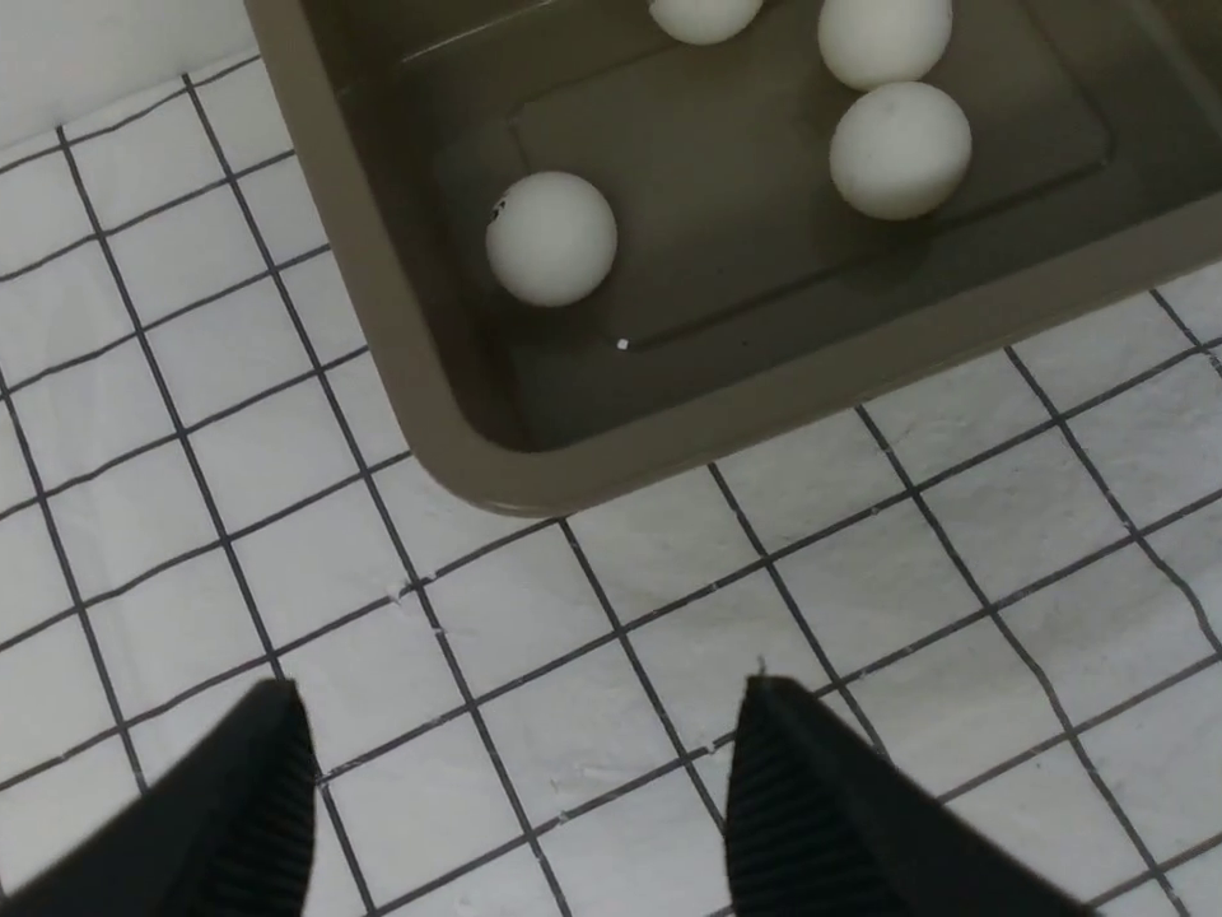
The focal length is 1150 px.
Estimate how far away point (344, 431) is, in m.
0.363
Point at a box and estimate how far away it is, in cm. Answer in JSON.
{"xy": [780, 303], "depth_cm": 36.4}
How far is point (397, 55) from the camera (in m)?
0.397
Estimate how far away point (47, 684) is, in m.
0.347
